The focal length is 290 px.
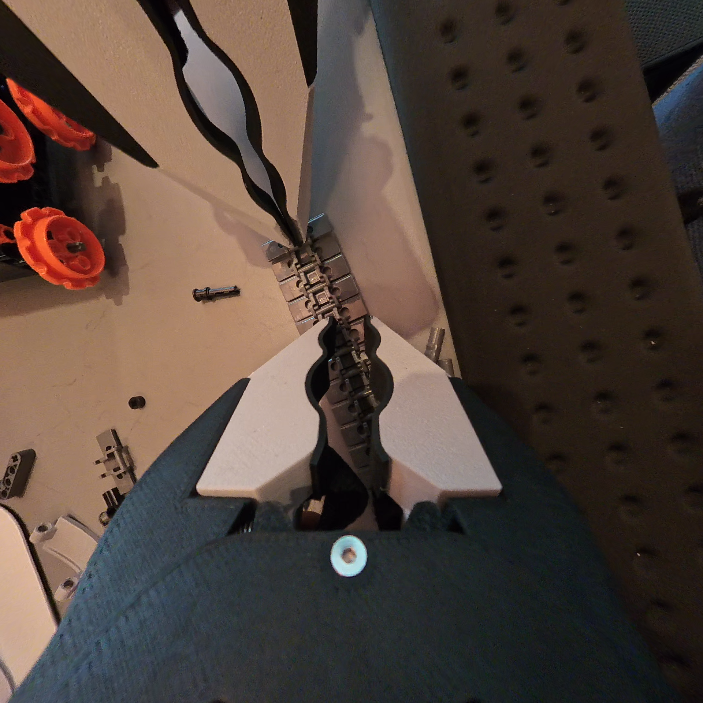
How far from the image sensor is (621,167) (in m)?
0.122

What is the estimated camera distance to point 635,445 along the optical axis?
0.121 m

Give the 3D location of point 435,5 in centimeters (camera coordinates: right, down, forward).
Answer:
(3.8, -15.5, 13.2)

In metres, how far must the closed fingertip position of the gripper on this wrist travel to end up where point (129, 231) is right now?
0.147

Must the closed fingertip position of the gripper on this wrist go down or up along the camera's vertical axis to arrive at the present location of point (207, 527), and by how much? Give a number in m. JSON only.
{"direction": "down", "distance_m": 0.049}

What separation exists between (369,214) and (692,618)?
0.734 feet

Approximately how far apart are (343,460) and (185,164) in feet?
0.477

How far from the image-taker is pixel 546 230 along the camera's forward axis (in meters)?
0.126

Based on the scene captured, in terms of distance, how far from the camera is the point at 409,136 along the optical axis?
146mm

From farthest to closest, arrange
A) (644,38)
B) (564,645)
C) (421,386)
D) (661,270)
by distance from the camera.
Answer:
(644,38) → (661,270) → (421,386) → (564,645)

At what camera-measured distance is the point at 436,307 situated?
0.152 metres

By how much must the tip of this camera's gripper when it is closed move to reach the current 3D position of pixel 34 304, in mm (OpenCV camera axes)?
(-199, -14, 34)

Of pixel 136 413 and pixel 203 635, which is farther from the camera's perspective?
pixel 136 413

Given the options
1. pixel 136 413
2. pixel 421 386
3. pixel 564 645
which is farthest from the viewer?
pixel 136 413

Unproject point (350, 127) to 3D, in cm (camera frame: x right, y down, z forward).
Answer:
(-0.1, -12.0, 15.8)

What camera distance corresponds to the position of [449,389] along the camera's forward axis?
0.090 metres

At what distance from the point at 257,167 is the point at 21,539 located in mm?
268

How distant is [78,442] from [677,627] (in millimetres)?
310

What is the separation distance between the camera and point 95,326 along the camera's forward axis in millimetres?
180

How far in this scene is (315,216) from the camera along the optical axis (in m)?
0.161

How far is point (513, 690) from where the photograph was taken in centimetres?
3.7

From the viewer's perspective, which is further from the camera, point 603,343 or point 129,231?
point 129,231

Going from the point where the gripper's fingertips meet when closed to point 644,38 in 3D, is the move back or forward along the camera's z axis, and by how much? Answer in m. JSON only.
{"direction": "forward", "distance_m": 0.112}

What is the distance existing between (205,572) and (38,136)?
9.42 inches

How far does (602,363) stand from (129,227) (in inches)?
10.06

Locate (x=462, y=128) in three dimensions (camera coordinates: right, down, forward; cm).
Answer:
(4.9, -9.9, 13.1)
